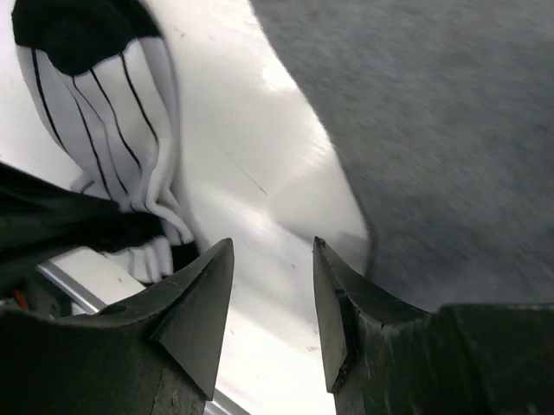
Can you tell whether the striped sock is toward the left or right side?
left

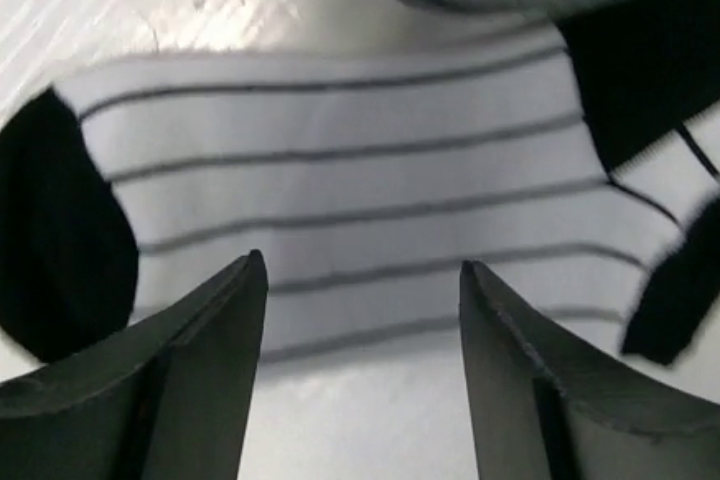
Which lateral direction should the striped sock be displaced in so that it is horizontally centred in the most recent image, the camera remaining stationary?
left

